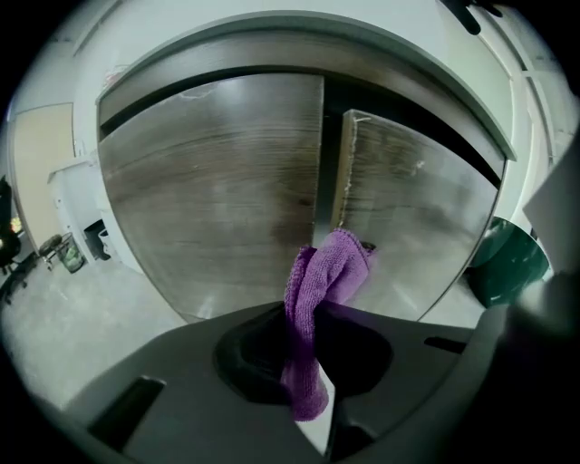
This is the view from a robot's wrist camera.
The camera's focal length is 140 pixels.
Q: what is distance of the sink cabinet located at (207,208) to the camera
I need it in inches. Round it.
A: 6
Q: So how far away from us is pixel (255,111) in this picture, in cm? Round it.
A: 10
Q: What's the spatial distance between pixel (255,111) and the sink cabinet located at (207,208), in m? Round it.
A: 0.12
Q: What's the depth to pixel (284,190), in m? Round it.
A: 0.14
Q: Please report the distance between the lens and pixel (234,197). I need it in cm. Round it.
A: 15
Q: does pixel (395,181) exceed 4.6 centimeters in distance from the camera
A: yes
